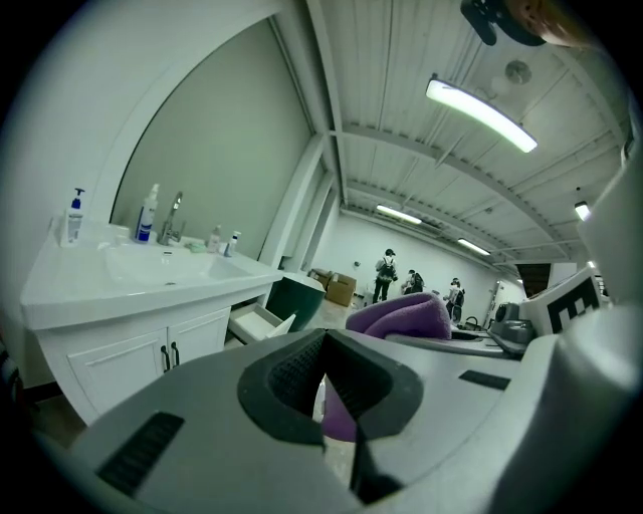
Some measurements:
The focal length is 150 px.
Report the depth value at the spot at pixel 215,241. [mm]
Approx. 790 millimetres
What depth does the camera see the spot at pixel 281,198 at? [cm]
Approx. 178.7 centimetres
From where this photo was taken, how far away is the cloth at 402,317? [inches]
Approx. 5.0 inches
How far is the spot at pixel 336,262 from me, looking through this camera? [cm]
Approx. 439.0 centimetres
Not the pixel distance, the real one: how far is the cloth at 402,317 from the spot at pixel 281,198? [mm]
Approx. 1918 millimetres
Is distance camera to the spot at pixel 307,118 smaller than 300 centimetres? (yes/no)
Yes
